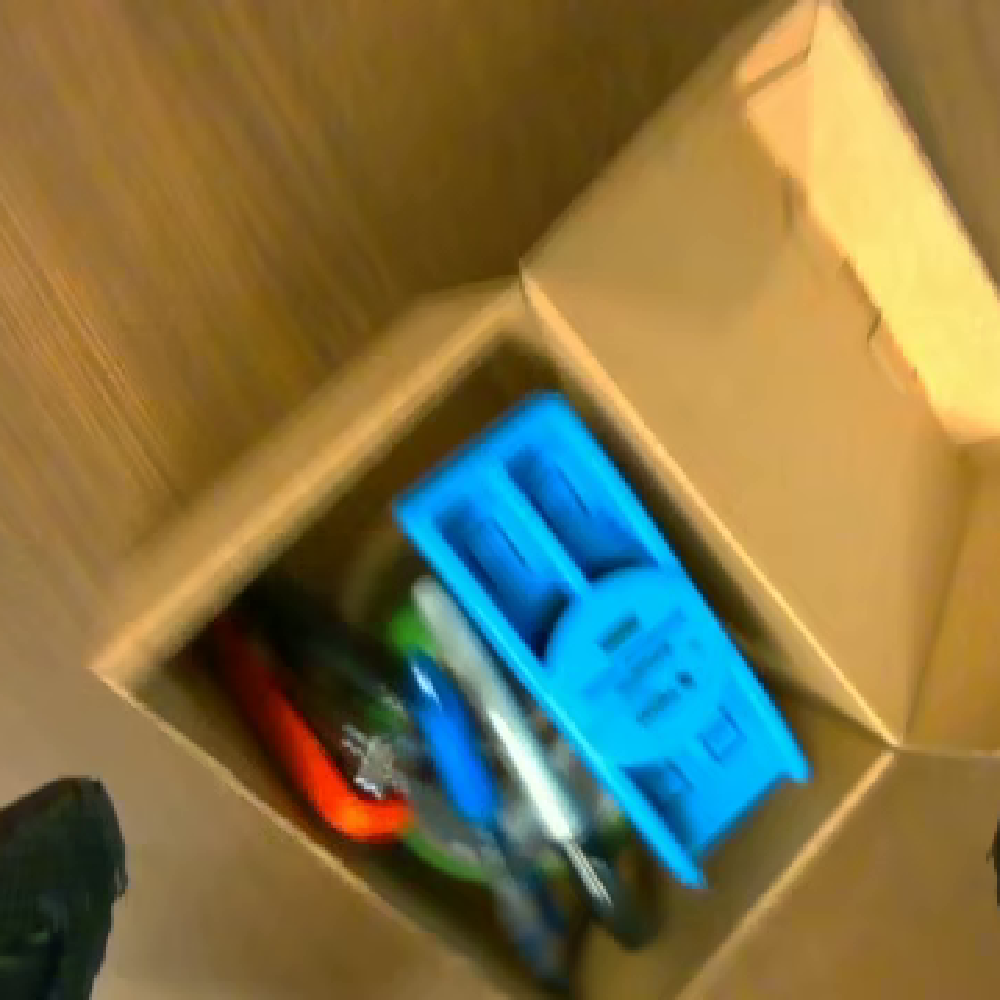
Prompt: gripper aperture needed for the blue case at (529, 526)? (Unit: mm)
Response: approximately 53 mm

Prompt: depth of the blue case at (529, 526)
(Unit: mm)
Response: approximately 231 mm

